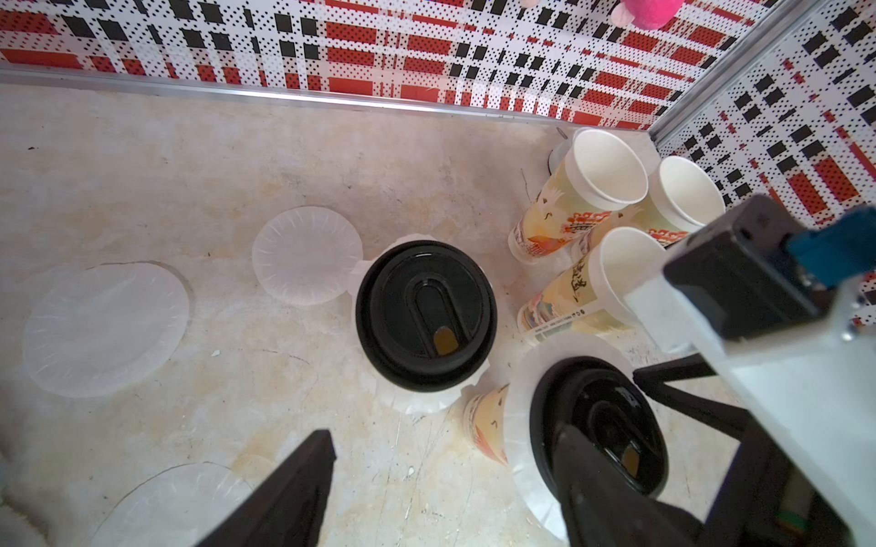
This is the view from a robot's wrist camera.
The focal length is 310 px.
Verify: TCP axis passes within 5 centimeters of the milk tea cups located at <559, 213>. Nope.
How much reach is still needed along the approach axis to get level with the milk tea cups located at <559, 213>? 27.0 centimeters.
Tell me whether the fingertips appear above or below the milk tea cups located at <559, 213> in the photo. Below.
